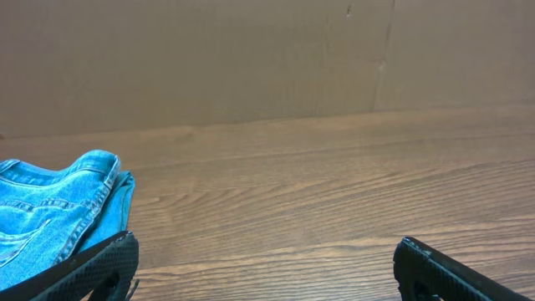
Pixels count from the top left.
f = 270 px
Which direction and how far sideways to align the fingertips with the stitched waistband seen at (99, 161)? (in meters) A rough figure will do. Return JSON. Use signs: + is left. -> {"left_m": 0.22}
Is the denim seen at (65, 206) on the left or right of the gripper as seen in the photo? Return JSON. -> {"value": "left"}
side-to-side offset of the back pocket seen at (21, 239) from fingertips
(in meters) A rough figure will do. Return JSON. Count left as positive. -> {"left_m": 0.25}
